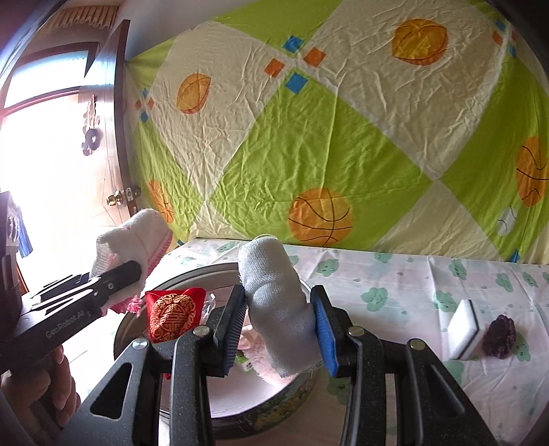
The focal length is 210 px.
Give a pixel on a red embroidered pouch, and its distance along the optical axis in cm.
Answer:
[172,317], 21.2 cm

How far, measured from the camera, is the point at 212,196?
55.4 cm

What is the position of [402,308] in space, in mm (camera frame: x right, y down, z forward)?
(191, 110, 267)

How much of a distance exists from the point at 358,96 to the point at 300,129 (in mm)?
135

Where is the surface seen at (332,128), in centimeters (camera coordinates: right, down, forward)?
(10.5, -20.4, 35.4)

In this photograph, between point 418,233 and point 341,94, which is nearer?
point 341,94

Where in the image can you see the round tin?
[292,405]

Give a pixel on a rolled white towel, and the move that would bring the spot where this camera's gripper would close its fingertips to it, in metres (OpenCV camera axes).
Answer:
(278, 302), offset (0.000, -0.003, -0.025)

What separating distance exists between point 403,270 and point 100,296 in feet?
1.491

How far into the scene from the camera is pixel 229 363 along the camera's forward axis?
0.070 meters

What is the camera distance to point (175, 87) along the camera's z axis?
459mm

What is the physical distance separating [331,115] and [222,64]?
31.0 centimetres

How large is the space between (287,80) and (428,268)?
47.5 cm

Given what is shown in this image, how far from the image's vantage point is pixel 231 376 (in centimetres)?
20.3

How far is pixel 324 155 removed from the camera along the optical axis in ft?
1.259

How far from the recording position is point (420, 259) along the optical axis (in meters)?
0.370

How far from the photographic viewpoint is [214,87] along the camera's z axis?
0.415m

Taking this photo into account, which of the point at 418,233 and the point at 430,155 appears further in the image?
the point at 418,233

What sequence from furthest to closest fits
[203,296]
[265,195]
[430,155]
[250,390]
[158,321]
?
[265,195] > [430,155] > [203,296] > [158,321] > [250,390]

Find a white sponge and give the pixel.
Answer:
(463, 329)

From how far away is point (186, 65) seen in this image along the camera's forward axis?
41.4 cm
